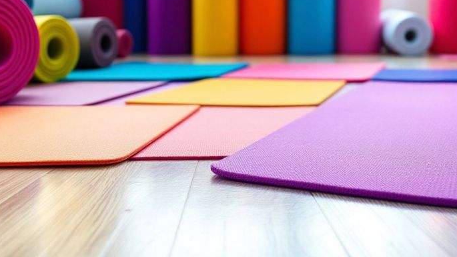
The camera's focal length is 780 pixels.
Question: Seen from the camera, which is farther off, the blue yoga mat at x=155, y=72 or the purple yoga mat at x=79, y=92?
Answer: The blue yoga mat.

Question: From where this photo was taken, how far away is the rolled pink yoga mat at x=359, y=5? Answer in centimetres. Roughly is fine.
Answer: 401 cm.

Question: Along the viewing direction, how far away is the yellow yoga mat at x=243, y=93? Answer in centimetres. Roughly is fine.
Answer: 228 cm.

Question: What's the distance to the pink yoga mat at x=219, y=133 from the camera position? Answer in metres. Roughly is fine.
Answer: 1.75 m.

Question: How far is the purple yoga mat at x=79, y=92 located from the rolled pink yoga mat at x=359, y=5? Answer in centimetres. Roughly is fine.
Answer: 203 cm.

